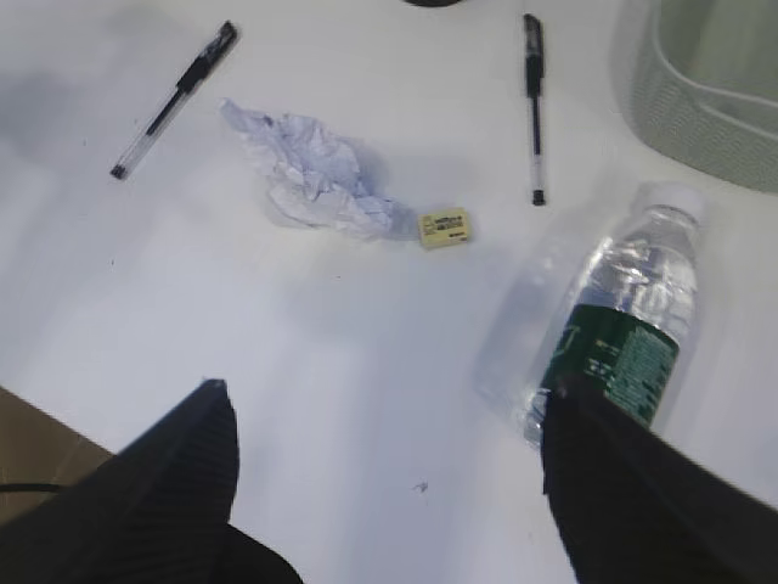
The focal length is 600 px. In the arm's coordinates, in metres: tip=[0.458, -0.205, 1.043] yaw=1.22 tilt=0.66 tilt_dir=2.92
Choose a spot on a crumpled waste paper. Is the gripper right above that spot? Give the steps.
Crumpled waste paper: at (316, 175)
Spot straight below the gripper: (418, 404)
Error right in the image ~ -0.057 m
Error up in the image ~ 0.136 m
Image right, in the arm's axes = (cos(yaw), sin(yaw)) = (cos(1.22), sin(1.22)) = (0.344, 0.939)
Image up, in the arm's axes = (-sin(yaw), cos(yaw)) = (-0.939, 0.344)
Move = error right * image right + error up * image up = -0.057 * (0.344, 0.939) + 0.136 * (-0.939, 0.344) = (-0.147, -0.007) m
New position = tip + move = (0.458, -0.205) + (-0.147, -0.007) = (0.311, -0.212) m
Length of the move = sqrt((-0.147)**2 + (-0.007)**2) = 0.147 m
Lined up (within 0.02 m)? 0.147 >= 0.02, so no
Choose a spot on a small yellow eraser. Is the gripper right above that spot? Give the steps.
Small yellow eraser: at (445, 228)
Spot straight below the gripper: (418, 404)
Error right in the image ~ 0.021 m
Error up in the image ~ 0.113 m
Image right, in the arm's axes = (cos(yaw), sin(yaw)) = (cos(1.22), sin(1.22)) = (0.344, 0.939)
Image up, in the arm's axes = (-sin(yaw), cos(yaw)) = (-0.939, 0.344)
Move = error right * image right + error up * image up = 0.021 * (0.344, 0.939) + 0.113 * (-0.939, 0.344) = (-0.099, 0.059) m
New position = tip + move = (0.458, -0.205) + (-0.099, 0.059) = (0.359, -0.146) m
Length of the move = sqrt((-0.099)**2 + 0.059**2) = 0.115 m
Lined up (within 0.02 m)? 0.115 >= 0.02, so no
